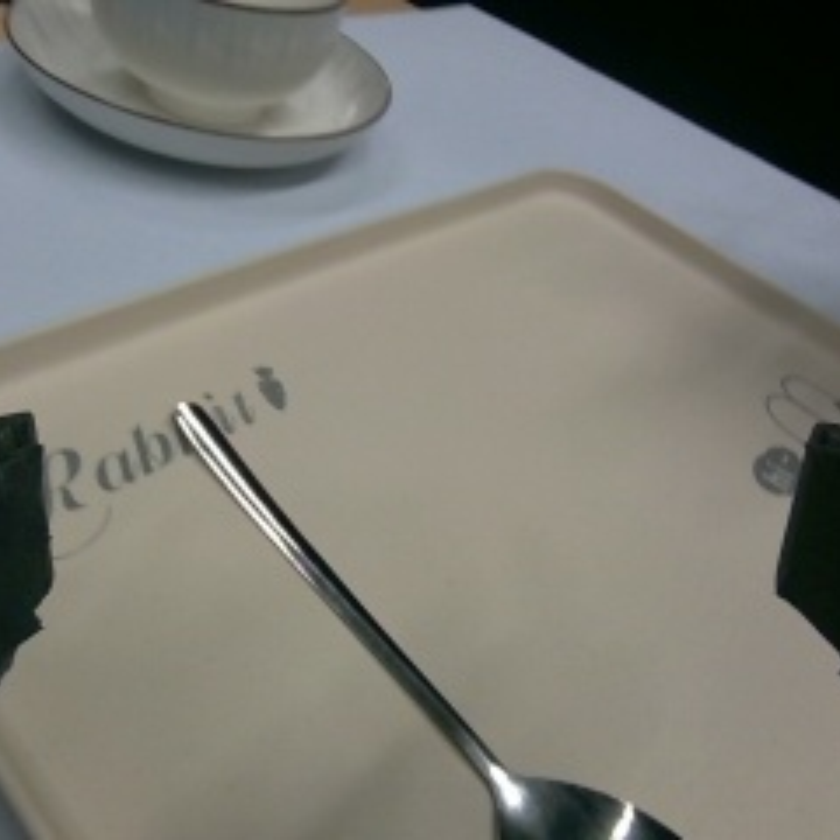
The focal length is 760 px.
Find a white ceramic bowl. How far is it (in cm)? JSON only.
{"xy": [222, 54], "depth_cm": 30.8}
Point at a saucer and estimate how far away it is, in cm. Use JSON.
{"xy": [246, 148], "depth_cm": 31.4}
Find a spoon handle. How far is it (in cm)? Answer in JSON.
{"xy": [215, 453], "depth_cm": 22.2}
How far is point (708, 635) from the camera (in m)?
0.220
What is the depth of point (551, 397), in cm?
28.2
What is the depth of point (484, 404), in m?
0.270
